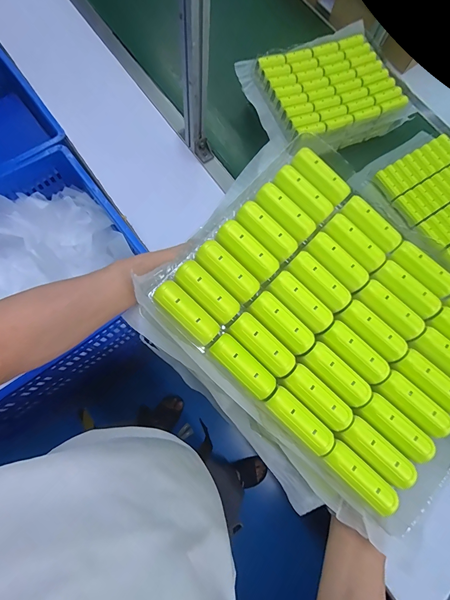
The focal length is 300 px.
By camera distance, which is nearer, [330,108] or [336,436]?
[336,436]

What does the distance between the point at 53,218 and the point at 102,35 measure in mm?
603

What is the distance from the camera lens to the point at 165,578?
0.240 metres

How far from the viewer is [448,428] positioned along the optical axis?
0.307 metres

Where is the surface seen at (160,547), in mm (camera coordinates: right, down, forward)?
(-56, 214, 263)

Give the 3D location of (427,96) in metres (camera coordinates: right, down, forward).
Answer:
(0.669, -0.674, 1.006)

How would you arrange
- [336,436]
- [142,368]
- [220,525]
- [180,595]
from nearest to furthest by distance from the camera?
[180,595], [336,436], [220,525], [142,368]

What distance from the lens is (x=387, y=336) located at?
32.7 cm

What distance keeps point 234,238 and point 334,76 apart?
76.1 cm

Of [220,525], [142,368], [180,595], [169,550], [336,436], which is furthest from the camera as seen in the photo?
[142,368]

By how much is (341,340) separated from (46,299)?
1.063 ft

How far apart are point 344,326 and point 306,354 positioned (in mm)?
52

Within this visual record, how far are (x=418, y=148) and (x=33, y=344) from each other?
0.960 metres

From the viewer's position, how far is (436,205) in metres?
0.748

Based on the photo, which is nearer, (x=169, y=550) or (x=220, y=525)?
(x=169, y=550)

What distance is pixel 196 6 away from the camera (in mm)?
505

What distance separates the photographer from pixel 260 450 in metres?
0.402

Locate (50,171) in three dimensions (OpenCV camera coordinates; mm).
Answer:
(-502, -370, 876)

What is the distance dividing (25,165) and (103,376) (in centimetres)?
79.2

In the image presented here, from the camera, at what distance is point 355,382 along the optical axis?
31.4 cm

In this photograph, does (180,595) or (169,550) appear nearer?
(180,595)

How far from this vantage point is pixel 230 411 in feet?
1.355

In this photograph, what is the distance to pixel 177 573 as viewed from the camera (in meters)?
0.253
